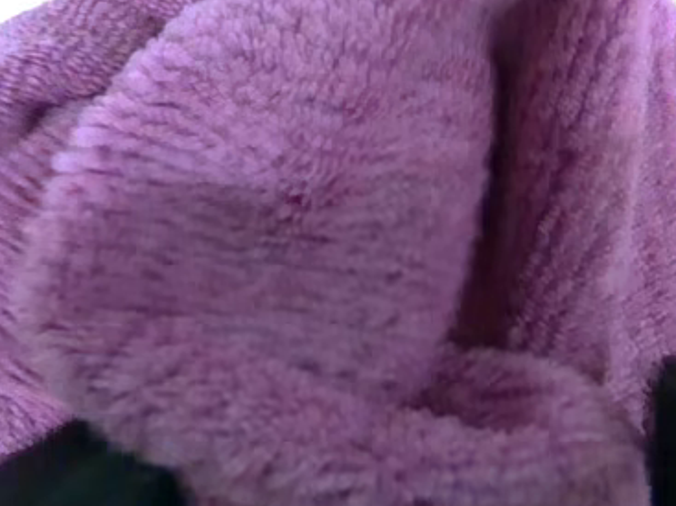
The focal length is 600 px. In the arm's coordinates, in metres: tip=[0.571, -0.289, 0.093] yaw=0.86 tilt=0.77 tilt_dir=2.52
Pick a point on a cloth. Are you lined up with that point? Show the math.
Cloth: at (350, 230)
Where the gripper would land, going straight down: (424, 400)
Offset right in the image ≈ -0.006 m
Offset up in the image ≈ 0.020 m
Image right, in the arm's axes = (cos(yaw), sin(yaw)) = (cos(0.86), sin(0.86)) = (0.652, 0.758)
Image up, in the arm's axes = (-sin(yaw), cos(yaw)) = (-0.758, 0.652)
Move = offset right * image right + offset up * image up = -0.006 * (0.652, 0.758) + 0.020 * (-0.758, 0.652) = (-0.019, 0.008) m
New position = tip + move = (0.571, -0.289) + (-0.019, 0.008) = (0.552, -0.281) m
Distance to move = sqrt((-0.019)^2 + 0.008^2) = 0.021 m
Lined up (within 0.02 m)? 0.021 >= 0.02, so no
